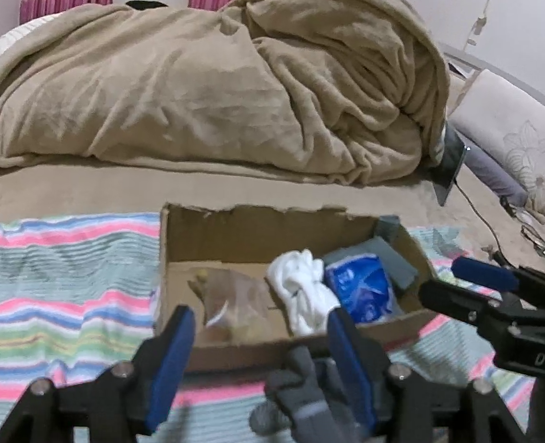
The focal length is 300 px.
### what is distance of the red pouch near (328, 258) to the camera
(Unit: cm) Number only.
not in frame

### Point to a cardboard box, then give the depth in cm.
(260, 230), 27.4 cm

